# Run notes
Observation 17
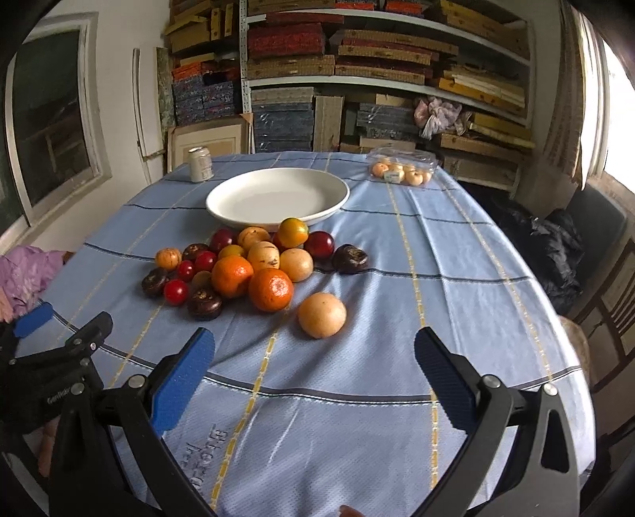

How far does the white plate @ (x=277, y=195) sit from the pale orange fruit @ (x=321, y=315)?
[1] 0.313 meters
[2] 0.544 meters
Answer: [1]
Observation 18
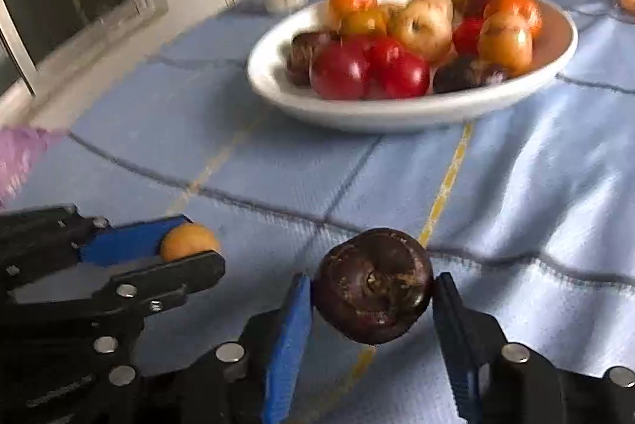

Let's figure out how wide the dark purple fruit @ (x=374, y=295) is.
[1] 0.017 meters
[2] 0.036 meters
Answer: [2]
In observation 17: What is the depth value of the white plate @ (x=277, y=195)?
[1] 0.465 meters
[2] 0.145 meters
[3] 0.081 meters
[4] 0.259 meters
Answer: [1]
